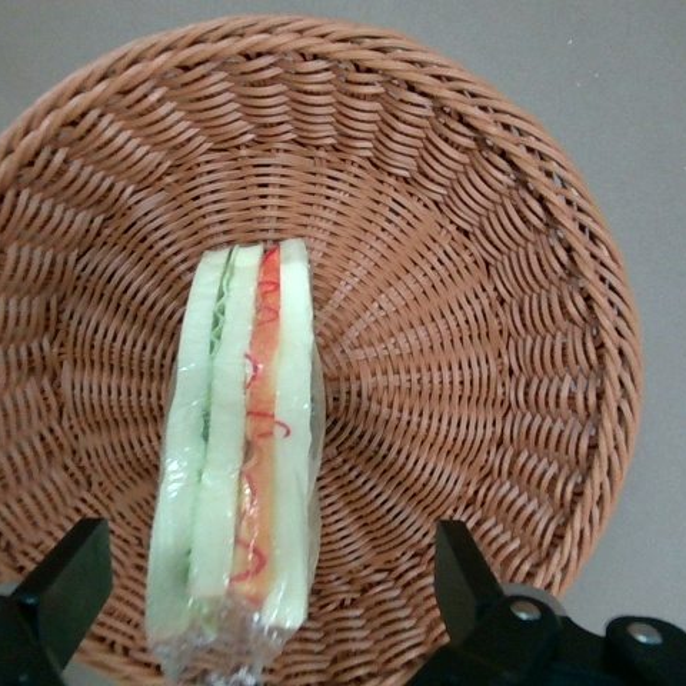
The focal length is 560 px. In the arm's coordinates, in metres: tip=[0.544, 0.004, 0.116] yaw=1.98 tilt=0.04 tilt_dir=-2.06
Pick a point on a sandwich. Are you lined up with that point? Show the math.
Sandwich: at (239, 458)
Going straight down, the gripper lands at: (278, 518)
Offset right in the image ≈ -0.013 m
Offset up in the image ≈ 0.016 m
Image right, in the arm's axes = (cos(yaw), sin(yaw)) = (cos(1.98), sin(1.98)) = (-0.398, 0.917)
Image up, in the arm's axes = (-sin(yaw), cos(yaw)) = (-0.917, -0.398)
Move = offset right × image right + offset up × image up = -0.013 × (-0.398, 0.917) + 0.016 × (-0.917, -0.398) = (-0.009, -0.018) m
Goal = tip + move = (0.544, 0.004) + (-0.009, -0.018) = (0.535, -0.014) m
Distance to move = √((-0.009)² + (-0.018)²) = 0.02012 m
Lined up (within 0.02 m)? 0.02012 ≥ 0.02, so no
